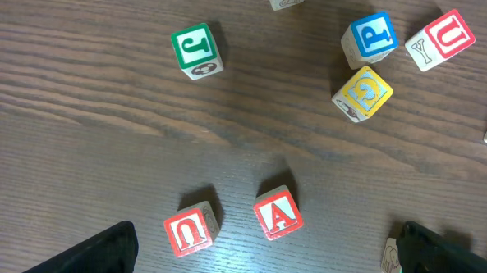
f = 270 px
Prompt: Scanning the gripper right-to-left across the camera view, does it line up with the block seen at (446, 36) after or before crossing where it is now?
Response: before

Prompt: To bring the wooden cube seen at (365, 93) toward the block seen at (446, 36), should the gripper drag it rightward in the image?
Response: yes

